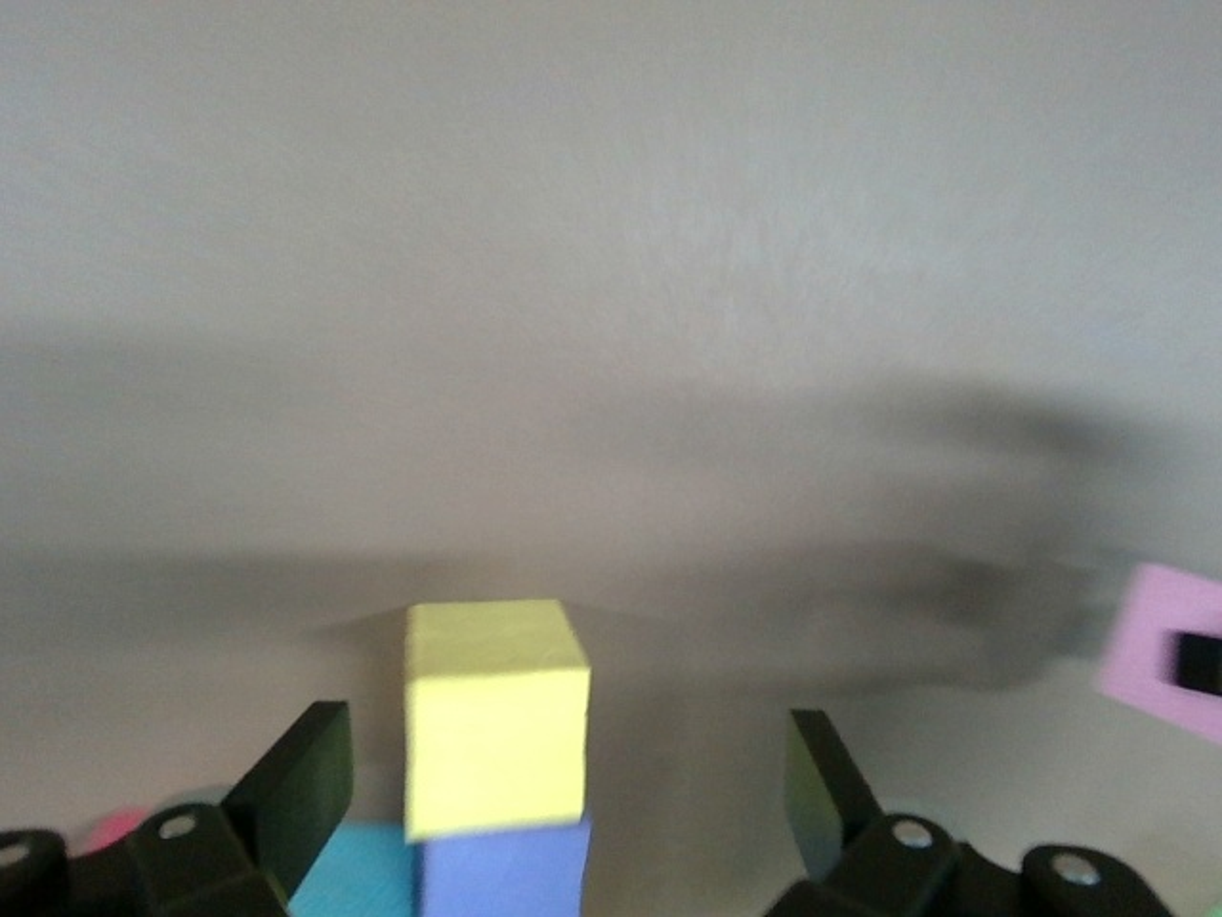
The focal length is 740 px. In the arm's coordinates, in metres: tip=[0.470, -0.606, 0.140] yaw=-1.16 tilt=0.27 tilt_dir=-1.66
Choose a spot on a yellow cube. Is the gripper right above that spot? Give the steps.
Yellow cube: at (493, 717)
Spot straight below the gripper: (506, 545)
Gap right in the picture ≈ -0.013 m
Gap up in the picture ≈ -0.034 m
Picture right, in the arm's axes = (cos(yaw), sin(yaw)) = (cos(-1.16), sin(-1.16)) = (0.399, -0.917)
Picture up, in the arm's axes = (-sin(yaw), cos(yaw)) = (0.917, 0.399)
Move = gap right · picture right + gap up · picture up = -0.013 · (0.399, -0.917) + (-0.034) · (0.917, 0.399) = (-0.036, -0.002) m
Goal = tip + move = (0.470, -0.606) + (-0.036, -0.002) = (0.434, -0.608) m
Length of the move = √((-0.036)² + (-0.002)²) = 0.036 m
Lined up (within 0.02 m)? 0.036 ≥ 0.02, so no
